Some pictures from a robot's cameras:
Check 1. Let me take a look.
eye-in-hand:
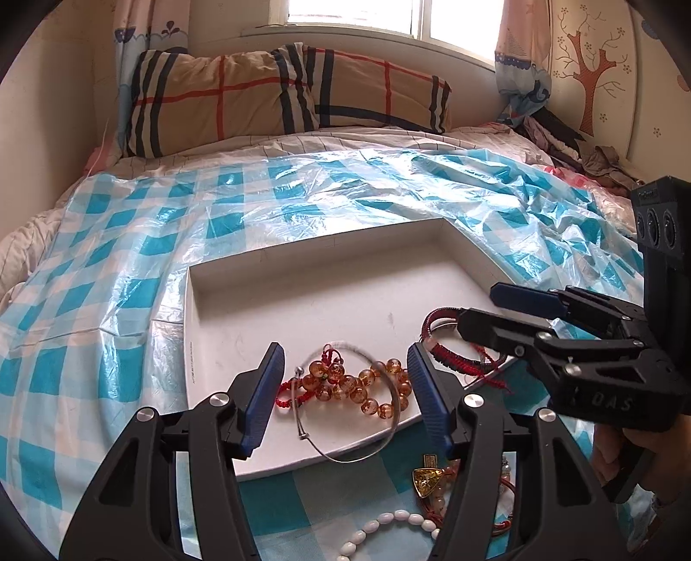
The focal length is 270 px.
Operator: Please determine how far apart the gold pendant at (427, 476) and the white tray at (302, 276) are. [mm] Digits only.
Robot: 206
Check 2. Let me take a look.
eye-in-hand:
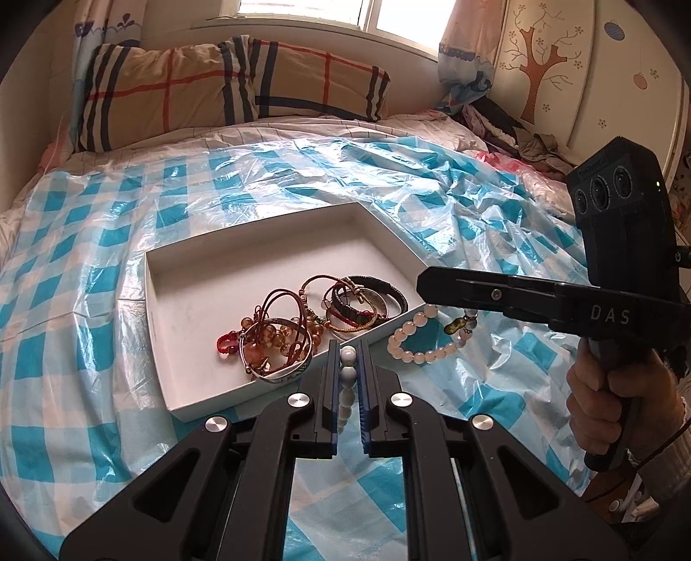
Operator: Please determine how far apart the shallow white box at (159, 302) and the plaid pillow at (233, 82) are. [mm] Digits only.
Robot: 786
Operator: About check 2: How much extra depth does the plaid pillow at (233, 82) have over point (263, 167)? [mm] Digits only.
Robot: 109
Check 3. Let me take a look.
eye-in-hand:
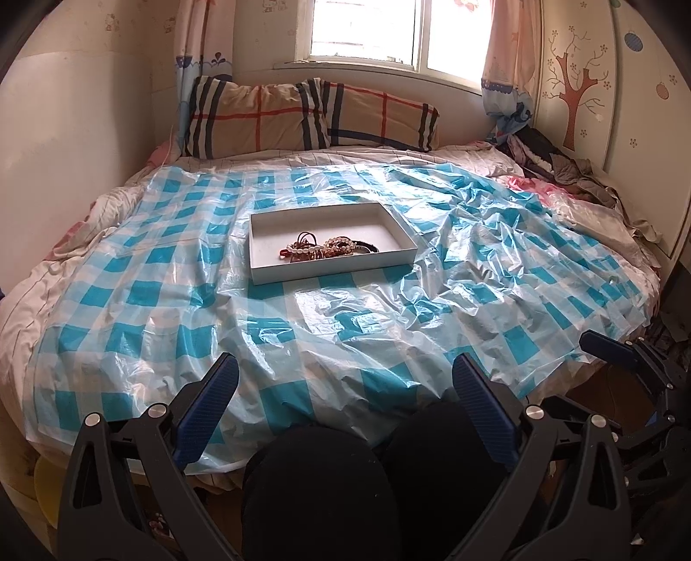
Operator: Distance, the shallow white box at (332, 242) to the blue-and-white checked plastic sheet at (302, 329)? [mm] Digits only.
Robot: 214
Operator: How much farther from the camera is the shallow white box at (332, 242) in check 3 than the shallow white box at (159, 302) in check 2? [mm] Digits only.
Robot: 266
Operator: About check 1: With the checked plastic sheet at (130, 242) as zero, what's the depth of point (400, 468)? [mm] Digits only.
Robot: -157
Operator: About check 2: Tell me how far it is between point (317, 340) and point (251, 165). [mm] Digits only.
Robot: 456
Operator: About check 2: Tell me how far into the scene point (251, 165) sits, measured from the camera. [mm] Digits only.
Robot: 522
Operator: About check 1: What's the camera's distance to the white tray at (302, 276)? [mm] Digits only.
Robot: 261
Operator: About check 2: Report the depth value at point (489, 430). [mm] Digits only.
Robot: 60
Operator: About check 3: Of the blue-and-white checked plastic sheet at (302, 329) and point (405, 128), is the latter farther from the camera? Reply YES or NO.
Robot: YES
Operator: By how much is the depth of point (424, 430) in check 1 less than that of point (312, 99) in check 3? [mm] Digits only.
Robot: 812
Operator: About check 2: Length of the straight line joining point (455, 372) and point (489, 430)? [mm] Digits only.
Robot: 196
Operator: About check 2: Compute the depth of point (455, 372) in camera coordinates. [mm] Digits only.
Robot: 238
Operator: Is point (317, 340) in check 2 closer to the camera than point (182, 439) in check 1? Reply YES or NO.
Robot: NO
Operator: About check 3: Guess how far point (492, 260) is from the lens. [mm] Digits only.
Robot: 473
